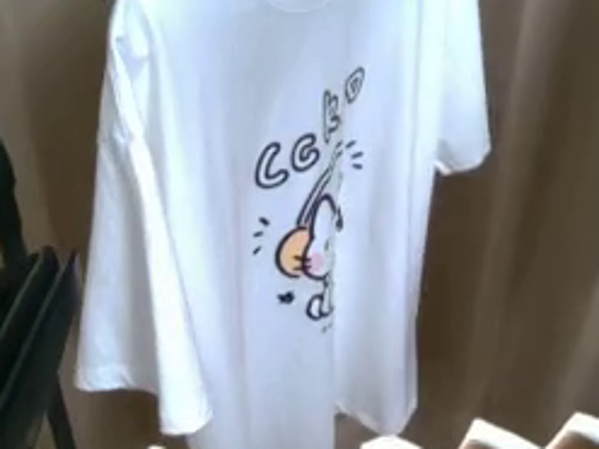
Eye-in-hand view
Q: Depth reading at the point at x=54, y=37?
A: 0.875 meters
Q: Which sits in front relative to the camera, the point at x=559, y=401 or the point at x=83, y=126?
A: the point at x=83, y=126
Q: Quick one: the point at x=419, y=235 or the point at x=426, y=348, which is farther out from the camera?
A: the point at x=426, y=348
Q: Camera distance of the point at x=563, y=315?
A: 1.221 meters
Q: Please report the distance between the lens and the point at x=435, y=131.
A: 0.841 meters
